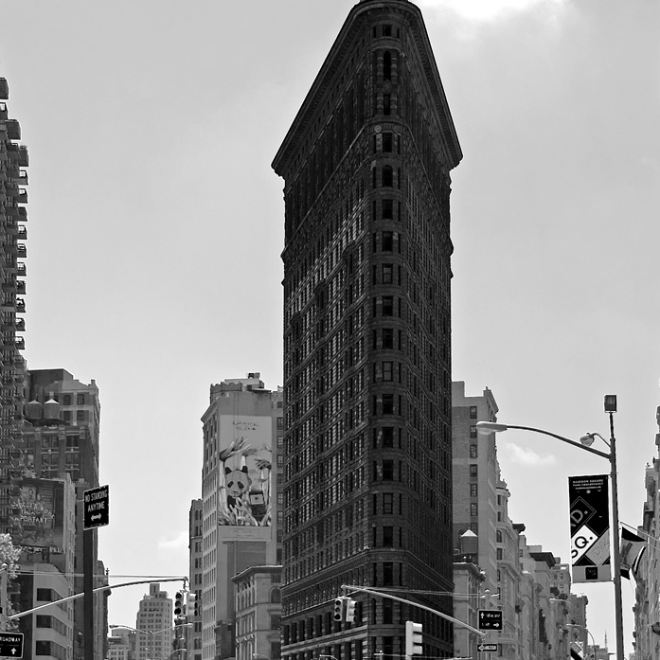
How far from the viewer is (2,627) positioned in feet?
181

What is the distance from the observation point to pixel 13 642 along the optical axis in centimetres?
4783

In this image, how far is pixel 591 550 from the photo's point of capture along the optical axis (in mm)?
33123

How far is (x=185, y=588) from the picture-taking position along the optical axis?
207 ft
